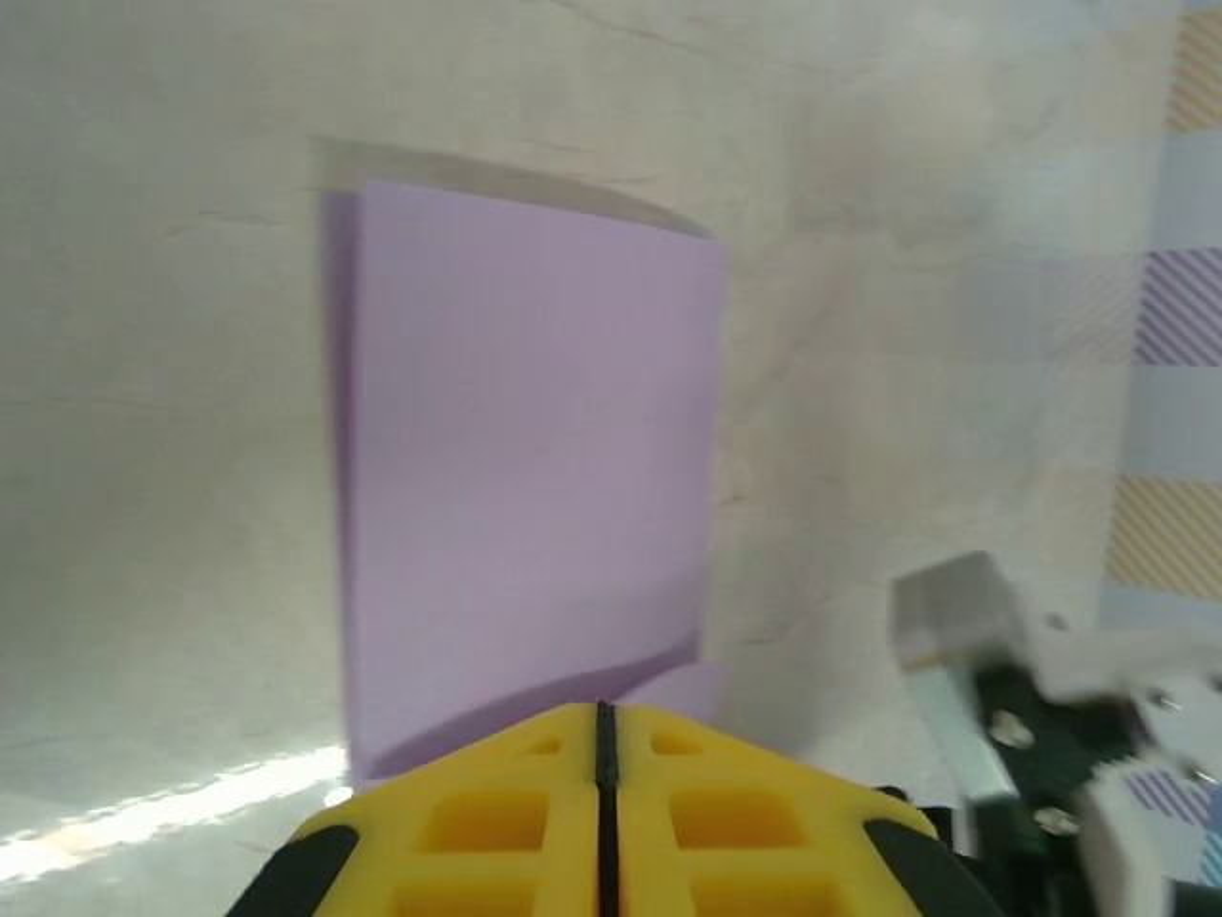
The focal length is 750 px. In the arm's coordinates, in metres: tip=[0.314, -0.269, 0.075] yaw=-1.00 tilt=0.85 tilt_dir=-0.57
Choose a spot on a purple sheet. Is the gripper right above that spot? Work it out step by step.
Purple sheet: pixel (527, 396)
Where the gripper would land: (367, 630)
Gap right in the image: about 0.037 m
Gap up in the image: about 0.041 m
Image right, in the arm's axes = (cos(yaw), sin(yaw)) = (cos(-1.00), sin(-1.00)) = (0.540, -0.841)
Image up, in the arm's axes = (-sin(yaw), cos(yaw)) = (0.841, 0.540)
Move = gap right * image right + gap up * image up = 0.037 * (0.540, -0.841) + 0.041 * (0.841, 0.540) = (0.054, -0.009) m
Goal = tip + move = (0.314, -0.269) + (0.054, -0.009) = (0.368, -0.278) m
Length of the move = sqrt(0.054^2 + (-0.009)^2) = 0.055 m
Lined up (within 0.02 m)? 0.055 >= 0.02, so no
